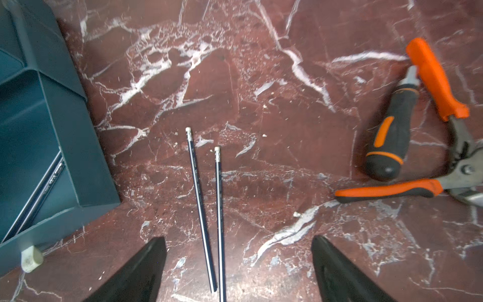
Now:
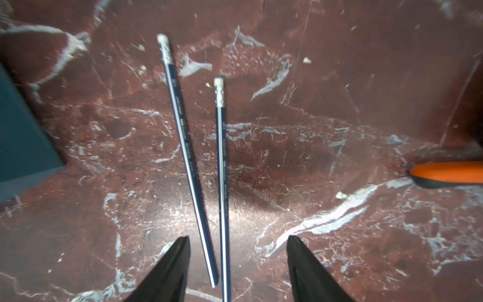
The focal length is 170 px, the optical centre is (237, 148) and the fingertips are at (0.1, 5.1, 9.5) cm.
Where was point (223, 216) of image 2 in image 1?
[220, 233]
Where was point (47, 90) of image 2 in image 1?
[120, 157]
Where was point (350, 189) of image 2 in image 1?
[302, 209]
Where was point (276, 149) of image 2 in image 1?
[252, 185]
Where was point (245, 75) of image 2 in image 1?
[231, 144]
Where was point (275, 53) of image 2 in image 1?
[247, 133]
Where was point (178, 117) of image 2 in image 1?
[194, 169]
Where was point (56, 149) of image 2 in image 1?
[118, 192]
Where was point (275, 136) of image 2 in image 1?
[251, 177]
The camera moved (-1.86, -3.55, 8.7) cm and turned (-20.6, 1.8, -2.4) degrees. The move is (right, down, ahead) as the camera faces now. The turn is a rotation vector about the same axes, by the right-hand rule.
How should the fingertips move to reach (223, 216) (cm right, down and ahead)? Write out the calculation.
Match in image 1: (220, 233)
Lens distortion: small
Without the rotation = (220, 233) rotated by (20.6, -1.8, 2.4) degrees = (215, 165)
Parallax in y = 165 - 216 = -51 px
Pixels from centre = 165 - 148 = 17 px
Depth = (focal length · move down - pixels from centre · move ahead) / parallax = (170 · (-3.55) - 17 · 8.7) / (-51) = (-603.5 - 147.9) / (-51) = -751.4 / (-51) = 14.7 cm
Right of the camera ≈ -1.2 cm
Down from the camera ≈ 5.5 cm
Offset = (right, down, depth) - fingertips = (-1.2, 5.5, 14.7) - (0.1, 5.1, 9.5) = (-1.3, 0.4, 5.2) cm
Between the fingers? no
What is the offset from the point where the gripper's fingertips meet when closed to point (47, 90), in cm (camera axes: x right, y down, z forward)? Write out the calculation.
Match in image 1: (120, 157)
Lens distortion: small
Without the rotation = (120, 157) rotated by (20.6, -1.8, 2.4) degrees = (106, 88)
Parallax in x = 106 - 47 = 59 px
Pixels from centre = 106 - 237 = -131 px
Depth = (focal length · move right - pixels from centre · move ahead) / parallax = (170 · (-1.86) - (-131) · 8.7) / 59 = (-316.2 - (-1139.7)) / 59 = 823.5 / 59 = 14.0 cm
Right of the camera ≈ -15.7 cm
Down from the camera ≈ -4.5 cm
Offset = (right, down, depth) - fingertips = (-15.7, -4.5, 14.0) - (0.1, 5.1, 9.5) = (-15.8, -9.6, 4.5) cm
Between the fingers? no
